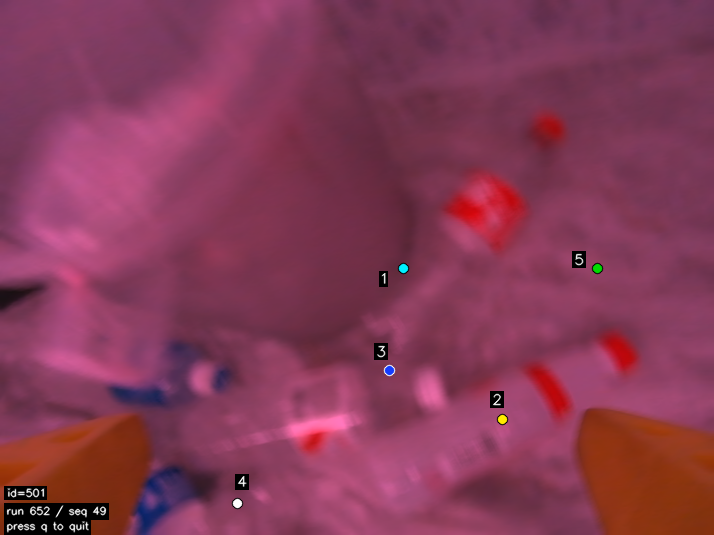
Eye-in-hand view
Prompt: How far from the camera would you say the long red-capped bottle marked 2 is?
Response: Its depth is about 29.3 centimetres.

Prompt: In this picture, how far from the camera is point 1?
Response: It's roughly 41.2 centimetres from the lens.

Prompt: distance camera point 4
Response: Roughly 39.4 centimetres from the viewpoint.

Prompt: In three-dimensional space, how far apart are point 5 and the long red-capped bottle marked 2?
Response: Around 15.7 centimetres.

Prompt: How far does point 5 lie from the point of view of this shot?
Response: 35.8 centimetres.

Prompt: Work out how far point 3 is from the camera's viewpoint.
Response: It's roughly 38.8 centimetres from the lens.

